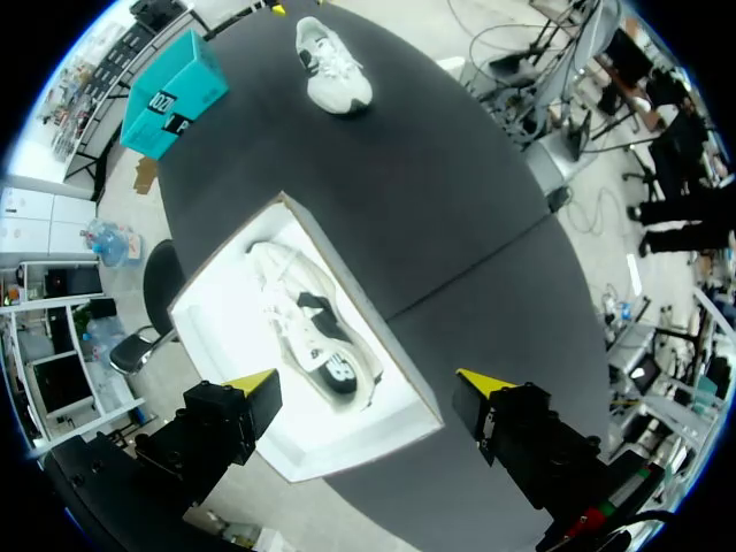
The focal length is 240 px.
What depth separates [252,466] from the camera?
128.3cm

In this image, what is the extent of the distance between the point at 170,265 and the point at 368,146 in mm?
767

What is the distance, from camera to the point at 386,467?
0.386 metres

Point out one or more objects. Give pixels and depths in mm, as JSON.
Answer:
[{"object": "boxed shoe", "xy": [309, 346], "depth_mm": 296}]

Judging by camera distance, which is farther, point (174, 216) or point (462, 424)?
point (174, 216)

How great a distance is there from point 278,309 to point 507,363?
0.382m

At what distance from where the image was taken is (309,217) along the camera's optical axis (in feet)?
1.150

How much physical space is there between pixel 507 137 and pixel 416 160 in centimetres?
20.0

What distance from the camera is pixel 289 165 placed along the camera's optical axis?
0.385 meters

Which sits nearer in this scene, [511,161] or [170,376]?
[511,161]

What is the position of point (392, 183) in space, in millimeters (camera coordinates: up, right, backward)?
(160, 39, -371)

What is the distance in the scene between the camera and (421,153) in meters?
0.365

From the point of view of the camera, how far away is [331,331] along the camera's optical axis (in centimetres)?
31.1

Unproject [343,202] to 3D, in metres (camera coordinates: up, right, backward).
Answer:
(0.128, -0.042, -0.379)

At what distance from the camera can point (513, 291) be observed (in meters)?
0.358

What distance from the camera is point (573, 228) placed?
103.2 centimetres

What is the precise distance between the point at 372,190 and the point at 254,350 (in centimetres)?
34.3
